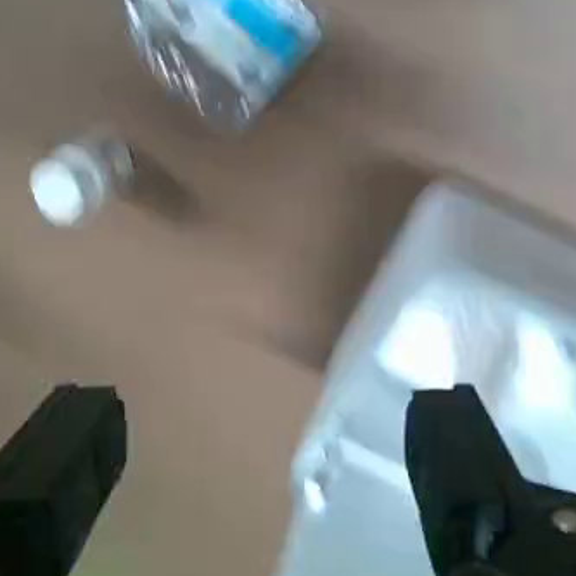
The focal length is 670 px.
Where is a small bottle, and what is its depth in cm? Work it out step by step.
Location: (90, 168)
Opposite edges: (63, 144), (102, 207)
Size in pixels = √((102 − 63)² + (207 − 144)²) = 74 px
True size ≈ 3.9 cm
Depth = focal length × true size / size in pixels = 670 × 3.9 / 74 = 35.3 cm
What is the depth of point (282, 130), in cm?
37.1
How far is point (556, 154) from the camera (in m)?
0.344
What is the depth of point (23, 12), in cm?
37.9
